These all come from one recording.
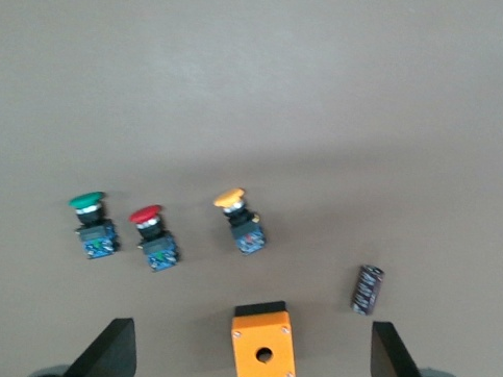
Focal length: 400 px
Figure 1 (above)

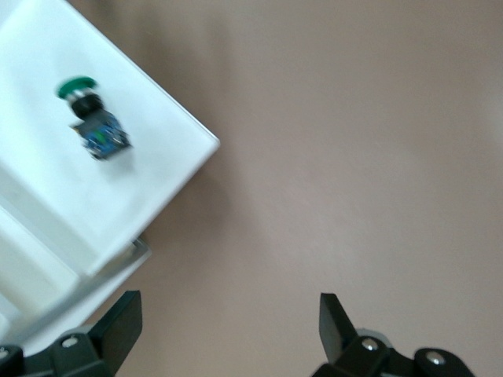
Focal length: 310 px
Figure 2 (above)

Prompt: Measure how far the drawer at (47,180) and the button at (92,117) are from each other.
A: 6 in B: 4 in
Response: B

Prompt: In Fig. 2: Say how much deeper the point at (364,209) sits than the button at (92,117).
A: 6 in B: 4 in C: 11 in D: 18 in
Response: B

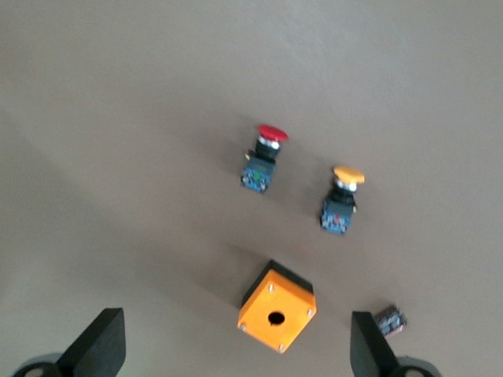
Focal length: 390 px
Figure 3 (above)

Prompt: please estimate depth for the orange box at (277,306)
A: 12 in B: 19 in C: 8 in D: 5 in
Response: B

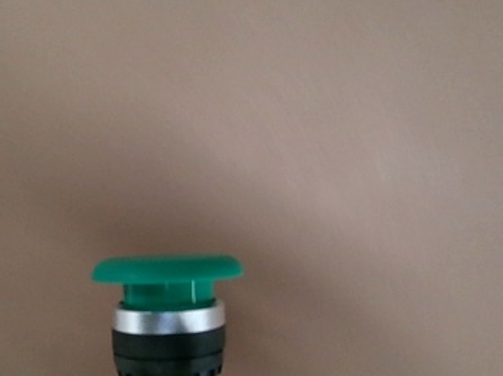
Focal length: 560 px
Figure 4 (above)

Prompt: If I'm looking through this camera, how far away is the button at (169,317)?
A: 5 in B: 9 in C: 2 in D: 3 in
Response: A

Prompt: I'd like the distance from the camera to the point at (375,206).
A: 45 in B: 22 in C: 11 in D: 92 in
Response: C

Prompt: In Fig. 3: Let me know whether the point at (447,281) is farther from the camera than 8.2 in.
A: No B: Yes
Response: B

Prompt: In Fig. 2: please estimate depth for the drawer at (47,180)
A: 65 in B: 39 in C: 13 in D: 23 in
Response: C

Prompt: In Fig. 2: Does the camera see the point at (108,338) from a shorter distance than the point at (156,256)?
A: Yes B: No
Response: A

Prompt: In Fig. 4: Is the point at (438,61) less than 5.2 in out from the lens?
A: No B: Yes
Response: A

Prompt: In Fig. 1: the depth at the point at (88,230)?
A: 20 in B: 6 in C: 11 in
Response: A

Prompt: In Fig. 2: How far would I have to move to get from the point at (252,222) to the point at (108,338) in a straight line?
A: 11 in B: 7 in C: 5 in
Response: A

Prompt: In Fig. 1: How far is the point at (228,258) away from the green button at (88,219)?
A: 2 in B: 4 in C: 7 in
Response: C

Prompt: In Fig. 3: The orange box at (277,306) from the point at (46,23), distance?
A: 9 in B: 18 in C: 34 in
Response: B

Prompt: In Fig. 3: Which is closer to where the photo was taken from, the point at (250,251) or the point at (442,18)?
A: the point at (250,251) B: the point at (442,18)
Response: B

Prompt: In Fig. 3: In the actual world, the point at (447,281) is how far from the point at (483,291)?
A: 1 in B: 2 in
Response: B

